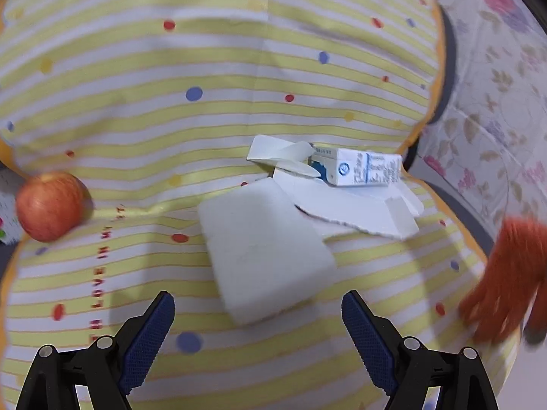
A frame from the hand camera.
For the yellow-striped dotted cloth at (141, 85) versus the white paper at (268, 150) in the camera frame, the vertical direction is up.
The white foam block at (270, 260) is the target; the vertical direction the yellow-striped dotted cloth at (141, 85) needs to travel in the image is down.
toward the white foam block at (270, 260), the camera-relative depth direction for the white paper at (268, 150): closer
